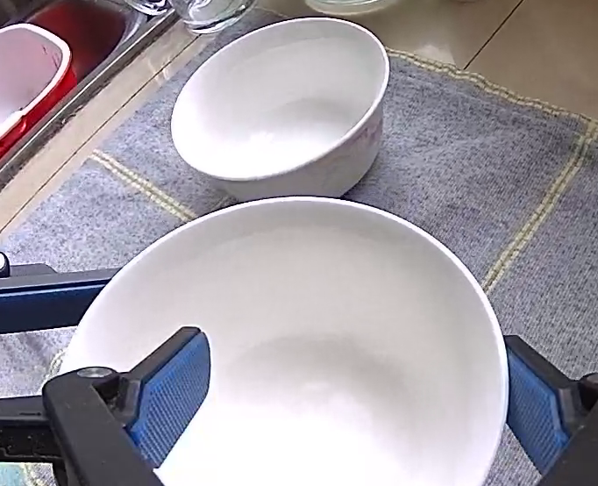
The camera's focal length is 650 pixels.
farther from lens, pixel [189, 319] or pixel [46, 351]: pixel [46, 351]
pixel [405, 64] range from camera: 36.5 centimetres
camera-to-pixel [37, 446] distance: 9.1 centimetres
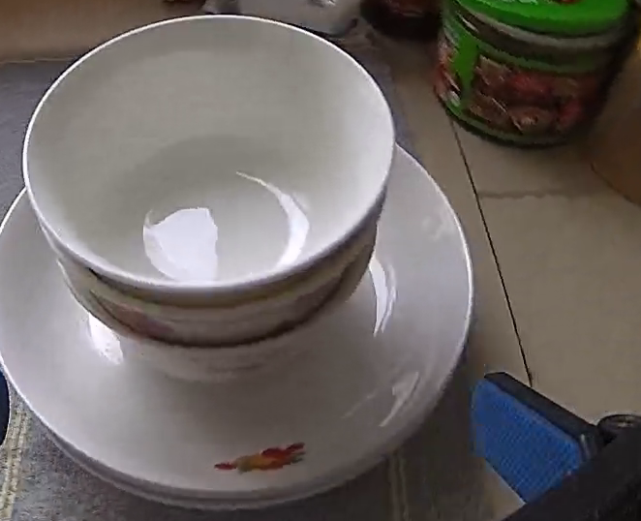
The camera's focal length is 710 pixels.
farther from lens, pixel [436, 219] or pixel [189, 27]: pixel [436, 219]
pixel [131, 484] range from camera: 21.3 centimetres
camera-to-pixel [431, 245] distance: 27.7 centimetres
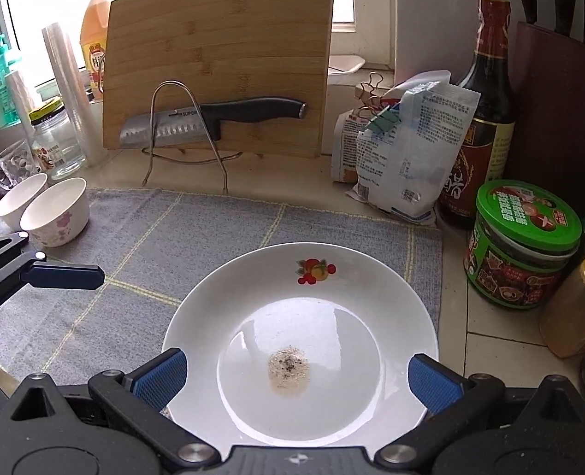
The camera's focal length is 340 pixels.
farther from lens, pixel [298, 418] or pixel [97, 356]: pixel [97, 356]
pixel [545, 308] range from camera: 23.7 centimetres
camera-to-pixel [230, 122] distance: 38.5 centimetres
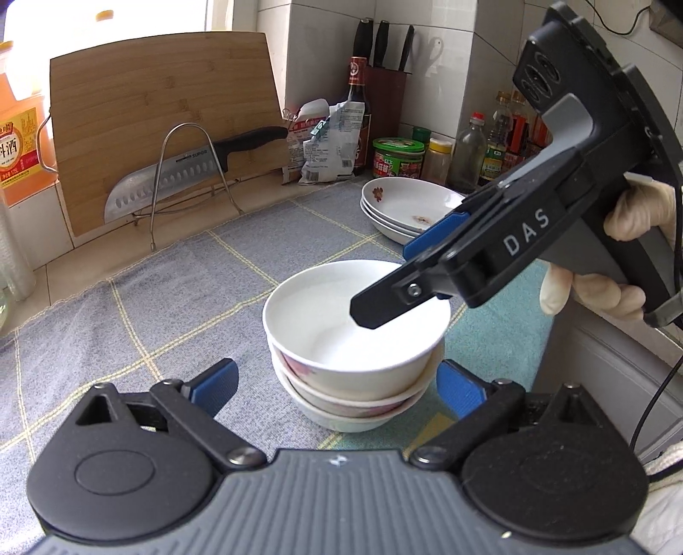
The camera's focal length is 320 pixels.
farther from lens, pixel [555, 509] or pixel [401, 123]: pixel [401, 123]
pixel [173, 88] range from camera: 32.8 centimetres
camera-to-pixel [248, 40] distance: 38.2 centimetres
